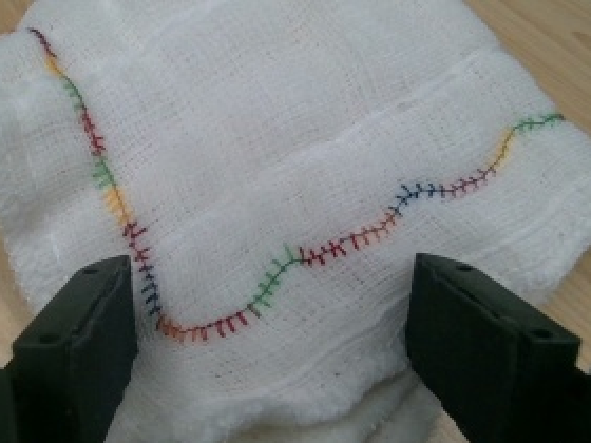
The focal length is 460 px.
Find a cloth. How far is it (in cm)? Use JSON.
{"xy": [262, 144], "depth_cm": 9.8}
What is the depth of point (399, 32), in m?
0.109
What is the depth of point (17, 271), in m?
0.094
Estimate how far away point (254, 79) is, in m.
0.102
